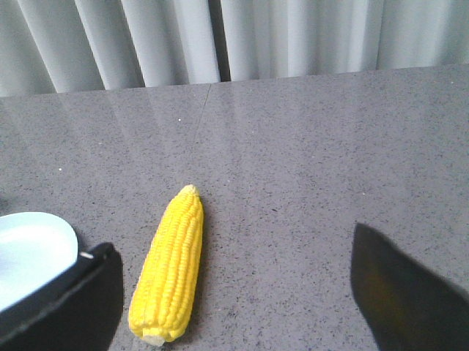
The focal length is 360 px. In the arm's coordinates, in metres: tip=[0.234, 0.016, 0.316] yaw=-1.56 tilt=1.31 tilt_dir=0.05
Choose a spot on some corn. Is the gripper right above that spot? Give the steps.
Corn: pixel (160, 310)
Going straight down, the gripper lands: below the picture
Gap right in the picture ≈ -0.085 m
Gap up in the picture ≈ 0.090 m
Picture right, in the arm's axes = (cos(yaw), sin(yaw)) = (cos(-1.56), sin(-1.56)) = (0.011, -1.000)
Picture up, in the arm's axes = (-sin(yaw), cos(yaw)) = (1.000, 0.011)
Move = gap right * picture right + gap up * picture up = -0.085 * (0.011, -1.000) + 0.090 * (1.000, 0.011) = (0.089, 0.086) m
Goal = tip + move = (0.234, 0.016) + (0.089, 0.086) = (0.323, 0.102) m
Distance to move = sqrt(0.089^2 + 0.086^2) = 0.124 m
Lined up (within 0.02 m)? 0.124 >= 0.02, so no
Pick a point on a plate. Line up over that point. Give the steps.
Plate: pixel (38, 241)
Going straight down, the gripper lands: below the picture
Gap right in the picture ≈ -0.254 m
Gap up in the picture ≈ 0.209 m
Picture right, in the arm's axes = (cos(yaw), sin(yaw)) = (cos(-1.56), sin(-1.56)) = (0.011, -1.000)
Picture up, in the arm's axes = (-sin(yaw), cos(yaw)) = (1.000, 0.011)
Move = gap right * picture right + gap up * picture up = -0.254 * (0.011, -1.000) + 0.209 * (1.000, 0.011) = (0.206, 0.256) m
Goal = tip + move = (0.234, 0.016) + (0.206, 0.256) = (0.440, 0.272) m
Distance to move = sqrt(0.206^2 + 0.256^2) = 0.329 m
Lined up to begin with (within 0.02 m)? 0.329 >= 0.02, so no
